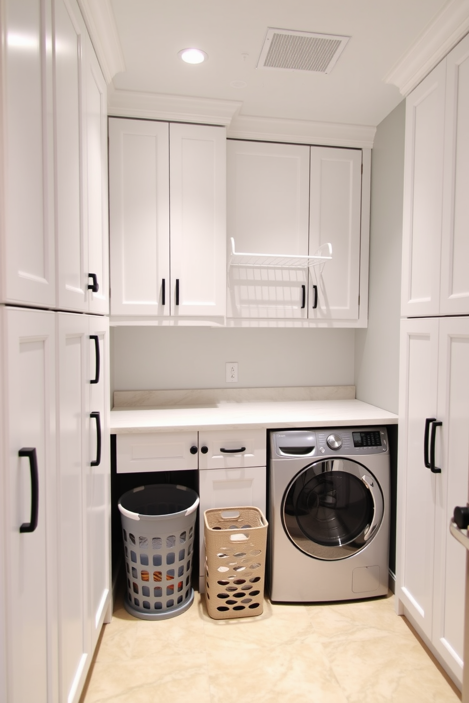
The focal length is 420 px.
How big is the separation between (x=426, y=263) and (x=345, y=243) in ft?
2.67

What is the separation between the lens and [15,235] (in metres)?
0.87

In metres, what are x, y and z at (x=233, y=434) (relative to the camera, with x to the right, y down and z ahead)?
(-0.01, 0.42, 2.12)

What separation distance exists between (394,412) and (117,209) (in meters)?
1.81

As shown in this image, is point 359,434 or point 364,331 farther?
point 364,331

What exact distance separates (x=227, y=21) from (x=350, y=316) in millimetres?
1580

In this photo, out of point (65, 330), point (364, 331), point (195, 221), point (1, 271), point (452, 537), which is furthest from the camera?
point (364, 331)

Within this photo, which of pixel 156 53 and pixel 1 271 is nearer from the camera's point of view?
pixel 1 271

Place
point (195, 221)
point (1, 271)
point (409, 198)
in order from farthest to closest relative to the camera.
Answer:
1. point (195, 221)
2. point (409, 198)
3. point (1, 271)

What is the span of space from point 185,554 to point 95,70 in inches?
83.3

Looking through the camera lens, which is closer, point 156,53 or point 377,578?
point 156,53

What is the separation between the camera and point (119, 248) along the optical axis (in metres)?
2.21

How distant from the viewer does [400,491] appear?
6.50ft

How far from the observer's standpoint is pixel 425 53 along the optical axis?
1.69 metres

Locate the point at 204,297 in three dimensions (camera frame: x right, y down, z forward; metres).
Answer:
(-0.16, -0.29, 2.29)

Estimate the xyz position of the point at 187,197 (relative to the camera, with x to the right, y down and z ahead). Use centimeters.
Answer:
(-25, -82, 224)

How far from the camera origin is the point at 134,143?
7.18ft

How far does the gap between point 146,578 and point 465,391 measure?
1.61m

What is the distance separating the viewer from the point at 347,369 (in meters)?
2.82

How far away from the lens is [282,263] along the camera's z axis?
2510 mm

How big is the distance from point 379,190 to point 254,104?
0.84m

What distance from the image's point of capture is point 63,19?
1.18 m

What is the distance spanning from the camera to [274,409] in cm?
245
